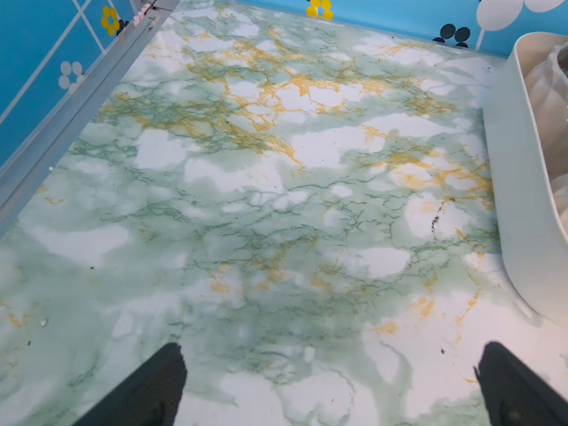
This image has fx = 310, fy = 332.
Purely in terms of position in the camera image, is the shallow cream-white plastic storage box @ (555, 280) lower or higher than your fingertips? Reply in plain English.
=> In the camera image, the shallow cream-white plastic storage box @ (555, 280) appears higher than the fingertips.
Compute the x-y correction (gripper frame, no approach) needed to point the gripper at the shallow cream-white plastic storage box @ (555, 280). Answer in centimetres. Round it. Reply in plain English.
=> To center the shallow cream-white plastic storage box @ (555, 280) on the tool axis, the gripper moves 15 centimetres right and 5 centimetres down.
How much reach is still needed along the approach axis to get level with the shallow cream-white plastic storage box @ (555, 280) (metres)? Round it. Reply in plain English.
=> To be level with the shallow cream-white plastic storage box @ (555, 280), the gripper must still advance 0.09 metres.
